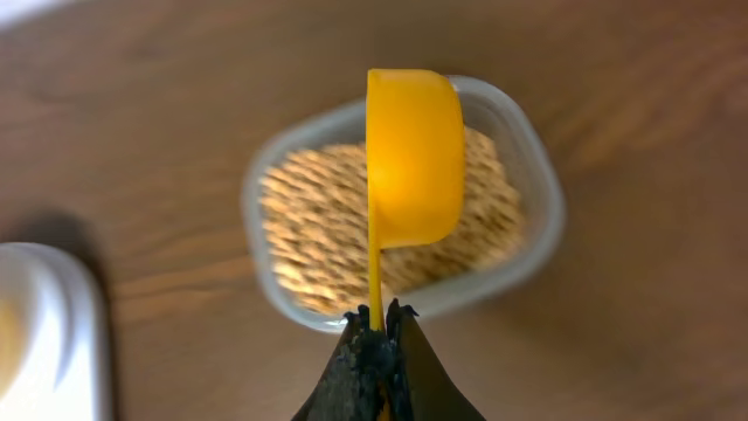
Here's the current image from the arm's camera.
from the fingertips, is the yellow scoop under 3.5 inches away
Yes
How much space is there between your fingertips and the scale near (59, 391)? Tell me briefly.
10.6 inches, roughly.
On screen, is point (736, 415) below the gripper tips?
Yes.
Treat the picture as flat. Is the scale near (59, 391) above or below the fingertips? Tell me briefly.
In the picture, the scale near (59, 391) is below the fingertips.
